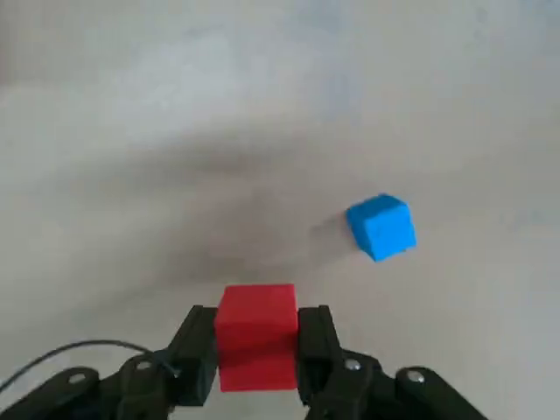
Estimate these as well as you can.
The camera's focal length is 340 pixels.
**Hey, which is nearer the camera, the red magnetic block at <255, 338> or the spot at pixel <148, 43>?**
The red magnetic block at <255, 338> is in front.

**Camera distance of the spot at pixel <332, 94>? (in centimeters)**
That's 24.4 cm.

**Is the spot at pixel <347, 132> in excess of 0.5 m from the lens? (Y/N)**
N

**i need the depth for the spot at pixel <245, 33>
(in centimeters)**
22.2 cm from the camera.

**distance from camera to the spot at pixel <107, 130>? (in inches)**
The depth is 8.6 in.

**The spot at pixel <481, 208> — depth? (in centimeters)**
The camera is 29.7 cm from the spot at pixel <481, 208>.

